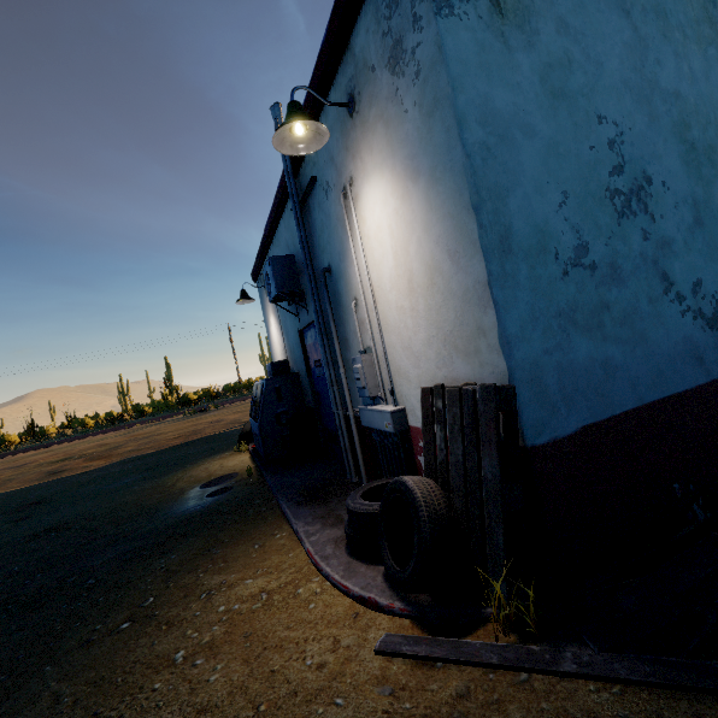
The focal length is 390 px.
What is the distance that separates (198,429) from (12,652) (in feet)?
53.3

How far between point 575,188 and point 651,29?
1596 millimetres

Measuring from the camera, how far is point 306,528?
3.73 metres

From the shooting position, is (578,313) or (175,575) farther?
(175,575)

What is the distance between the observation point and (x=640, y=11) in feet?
9.07

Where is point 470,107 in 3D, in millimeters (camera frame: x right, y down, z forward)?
(627, -1413, 2159)

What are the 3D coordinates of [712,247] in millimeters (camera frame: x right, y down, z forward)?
(2630, -831, 2855)

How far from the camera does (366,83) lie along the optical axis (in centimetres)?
294

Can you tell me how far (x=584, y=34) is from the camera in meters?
2.54

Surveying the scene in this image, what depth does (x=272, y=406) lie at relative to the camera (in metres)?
6.99

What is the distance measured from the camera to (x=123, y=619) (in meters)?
3.06

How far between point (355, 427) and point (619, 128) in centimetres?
351

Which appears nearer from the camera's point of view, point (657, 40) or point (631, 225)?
point (631, 225)

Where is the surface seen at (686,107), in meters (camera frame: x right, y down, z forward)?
(2.45, -1.88, 2.87)

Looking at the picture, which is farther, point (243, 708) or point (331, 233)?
point (331, 233)

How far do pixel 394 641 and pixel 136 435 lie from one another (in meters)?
24.8

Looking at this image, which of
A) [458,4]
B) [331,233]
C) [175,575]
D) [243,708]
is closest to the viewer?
[243,708]

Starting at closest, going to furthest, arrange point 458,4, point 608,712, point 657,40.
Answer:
point 608,712 → point 458,4 → point 657,40

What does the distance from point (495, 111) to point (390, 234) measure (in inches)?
42.4

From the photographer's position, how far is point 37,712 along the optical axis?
88.9 inches

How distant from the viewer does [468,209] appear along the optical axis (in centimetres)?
218

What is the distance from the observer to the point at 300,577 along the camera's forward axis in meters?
2.98

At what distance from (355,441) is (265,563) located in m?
1.59
